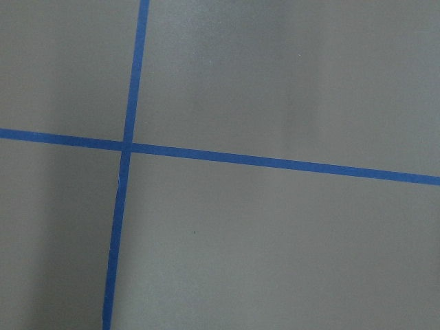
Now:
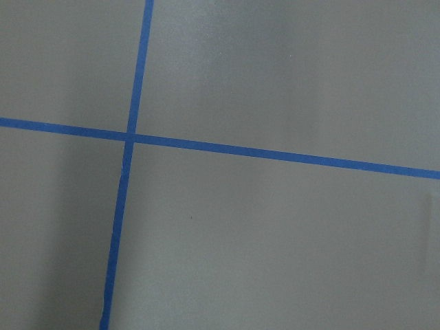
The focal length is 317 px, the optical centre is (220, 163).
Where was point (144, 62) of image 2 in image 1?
[140, 63]
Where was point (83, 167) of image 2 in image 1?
[77, 179]
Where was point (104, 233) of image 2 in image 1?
[101, 250]
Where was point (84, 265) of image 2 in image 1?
[80, 284]
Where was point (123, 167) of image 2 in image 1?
[120, 179]
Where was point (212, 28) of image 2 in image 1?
[215, 25]
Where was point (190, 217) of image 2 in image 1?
[193, 231]
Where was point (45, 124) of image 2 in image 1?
[34, 134]
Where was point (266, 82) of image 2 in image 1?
[273, 84]
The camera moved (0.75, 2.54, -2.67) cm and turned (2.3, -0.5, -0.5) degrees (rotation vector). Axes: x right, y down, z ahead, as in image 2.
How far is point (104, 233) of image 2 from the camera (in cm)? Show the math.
Match in image 1: (101, 250)
Lens distortion: small
Corrected for the turn = (101, 250) rotated by (-2.3, 0.5, 0.5) degrees = (102, 262)
Shift in y = 262 − 233 = 29 px
Pixels from centre = 262 − 163 = 99 px
Depth = (focal length × move down − pixels from centre × move ahead) / shift = (317 × 2.54 − 99 × (-2.67)) / 29 = (805.18 − (-264.33)) / 29 = 1069.51 / 29 = 36.9 cm
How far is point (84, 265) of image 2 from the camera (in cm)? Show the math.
Match in image 1: (80, 284)
Lens distortion: small
Corrected for the turn = (80, 284) rotated by (-2.3, 0.5, 0.5) degrees = (80, 297)
Shift in y = 297 − 265 = 32 px
Pixels from centre = 297 − 163 = 134 px
Depth = (focal length × move down − pixels from centre × move ahead) / shift = (317 × 2.54 − 134 × (-2.67)) / 32 = (805.18 − (-357.78)) / 32 = 1162.96 / 32 = 36.3 cm
